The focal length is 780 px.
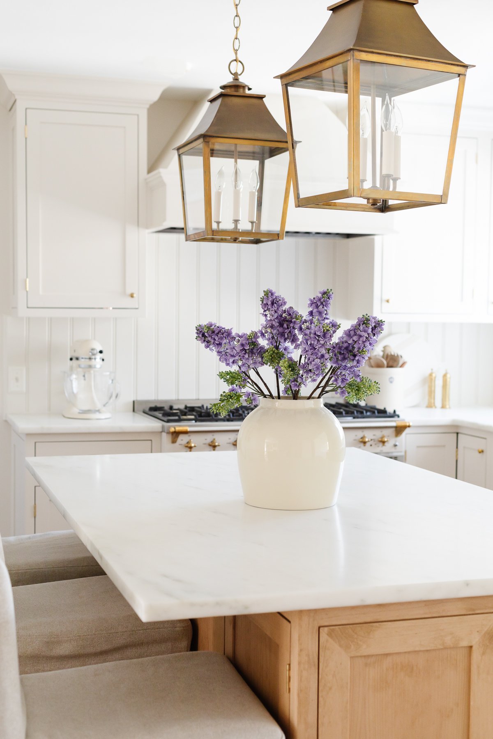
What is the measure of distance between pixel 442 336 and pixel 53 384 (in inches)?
86.9

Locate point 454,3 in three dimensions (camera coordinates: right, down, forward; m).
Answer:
(0.71, -1.25, 2.66)

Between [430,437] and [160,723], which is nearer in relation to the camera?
[160,723]

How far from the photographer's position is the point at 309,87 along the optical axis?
1.35 m

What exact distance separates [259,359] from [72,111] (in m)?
2.34

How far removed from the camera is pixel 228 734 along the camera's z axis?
1.25 m

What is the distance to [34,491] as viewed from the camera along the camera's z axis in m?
3.41

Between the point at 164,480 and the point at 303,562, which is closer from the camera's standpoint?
the point at 303,562

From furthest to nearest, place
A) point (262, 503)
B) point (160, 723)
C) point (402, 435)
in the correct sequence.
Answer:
point (402, 435) → point (262, 503) → point (160, 723)

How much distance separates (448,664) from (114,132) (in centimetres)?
299

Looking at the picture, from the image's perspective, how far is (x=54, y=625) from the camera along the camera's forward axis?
1.60 metres

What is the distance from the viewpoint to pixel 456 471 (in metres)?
3.94

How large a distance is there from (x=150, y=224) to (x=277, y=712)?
272 cm

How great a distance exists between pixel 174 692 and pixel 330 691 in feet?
0.94

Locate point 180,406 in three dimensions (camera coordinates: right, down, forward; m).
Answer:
(-0.34, 0.19, 3.96)

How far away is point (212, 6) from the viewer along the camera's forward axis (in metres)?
2.73

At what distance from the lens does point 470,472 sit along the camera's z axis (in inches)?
151

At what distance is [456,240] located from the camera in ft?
13.4

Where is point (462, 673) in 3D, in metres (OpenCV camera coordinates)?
(0.38, 0.53, 1.35)

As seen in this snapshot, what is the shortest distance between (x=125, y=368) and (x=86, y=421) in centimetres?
53

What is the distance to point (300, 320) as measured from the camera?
170 centimetres

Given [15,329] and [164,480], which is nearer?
[164,480]

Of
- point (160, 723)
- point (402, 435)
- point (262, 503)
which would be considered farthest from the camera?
point (402, 435)
